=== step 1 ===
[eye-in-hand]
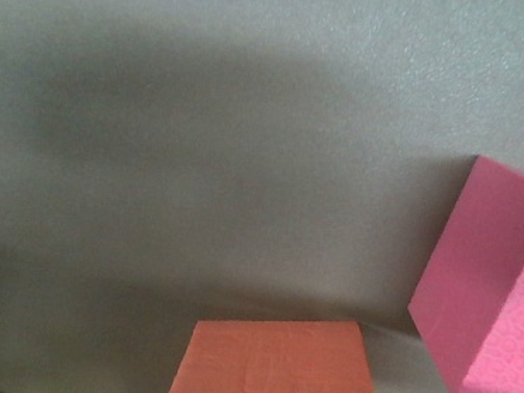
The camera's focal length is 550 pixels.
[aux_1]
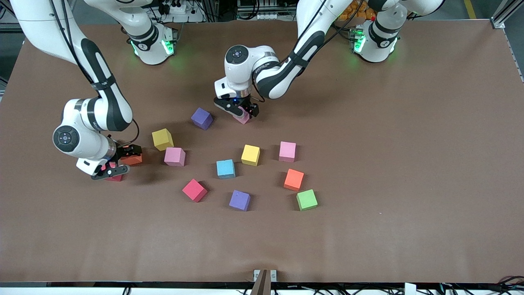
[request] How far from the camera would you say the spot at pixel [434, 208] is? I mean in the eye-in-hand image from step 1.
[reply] approximately 0.182 m
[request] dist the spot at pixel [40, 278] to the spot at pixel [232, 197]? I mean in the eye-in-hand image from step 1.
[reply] approximately 0.075 m
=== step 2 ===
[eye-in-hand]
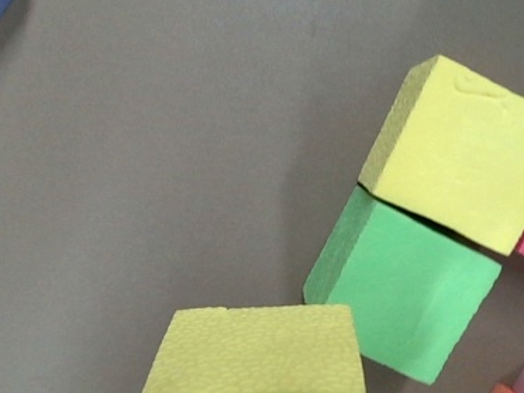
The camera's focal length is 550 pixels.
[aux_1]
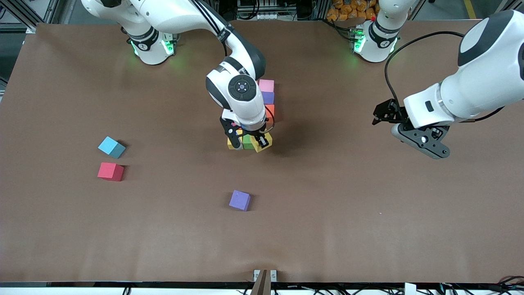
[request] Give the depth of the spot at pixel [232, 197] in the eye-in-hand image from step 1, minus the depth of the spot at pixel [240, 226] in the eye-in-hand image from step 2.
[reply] -0.097 m
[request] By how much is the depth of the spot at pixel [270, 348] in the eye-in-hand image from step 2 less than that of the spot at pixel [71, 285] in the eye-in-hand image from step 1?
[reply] 0.044 m
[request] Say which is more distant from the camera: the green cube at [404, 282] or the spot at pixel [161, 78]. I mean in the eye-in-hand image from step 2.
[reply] the spot at pixel [161, 78]
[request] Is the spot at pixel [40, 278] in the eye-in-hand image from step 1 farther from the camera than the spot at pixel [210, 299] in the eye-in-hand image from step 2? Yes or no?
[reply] no
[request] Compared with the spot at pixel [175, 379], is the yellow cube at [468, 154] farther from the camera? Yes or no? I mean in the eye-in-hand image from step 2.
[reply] yes
